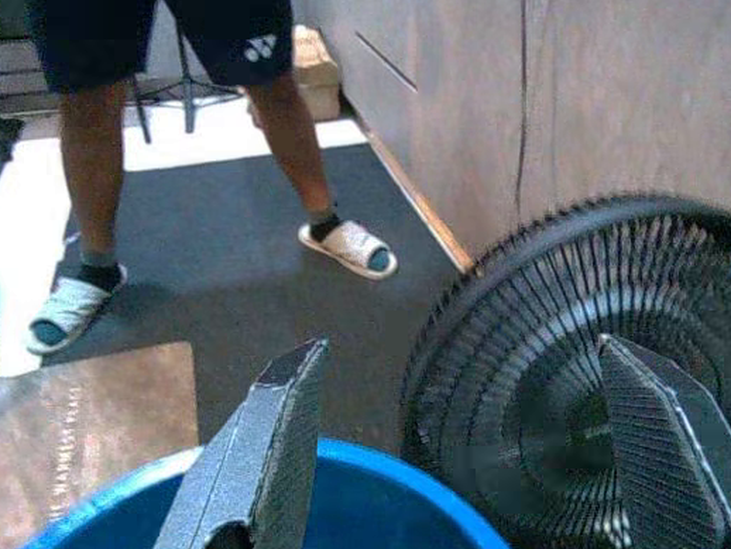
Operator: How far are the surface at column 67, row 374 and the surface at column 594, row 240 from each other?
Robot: 101.8 centimeters
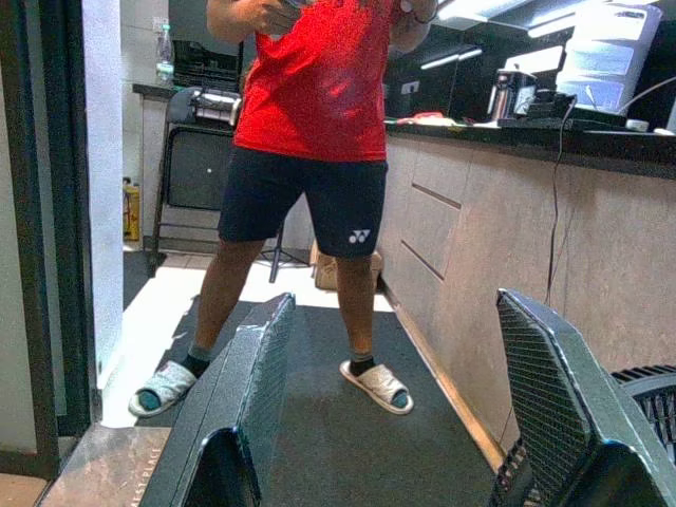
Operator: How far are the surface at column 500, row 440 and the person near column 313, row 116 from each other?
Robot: 91.2 centimeters
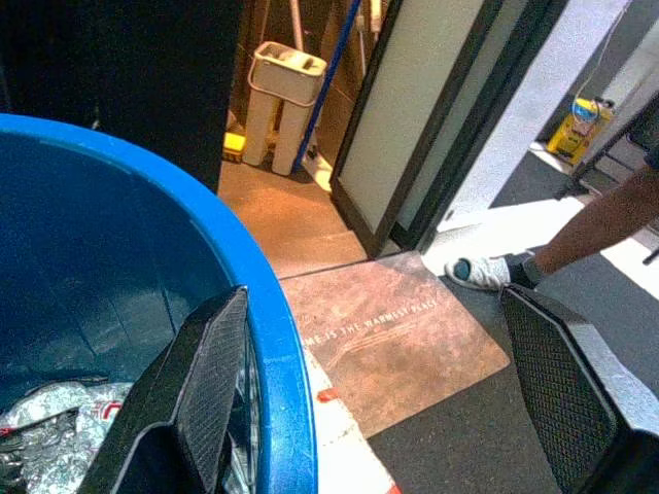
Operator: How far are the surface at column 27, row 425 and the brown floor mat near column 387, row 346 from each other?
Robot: 70.1 centimeters
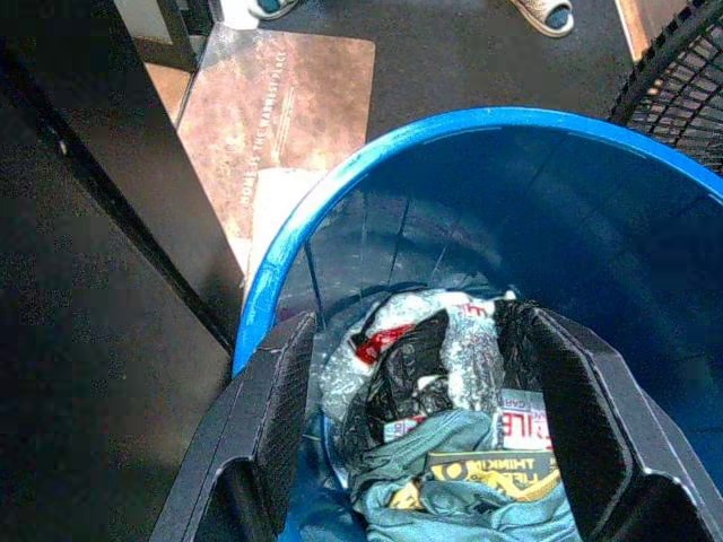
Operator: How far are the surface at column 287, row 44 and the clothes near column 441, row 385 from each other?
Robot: 91.5 centimeters
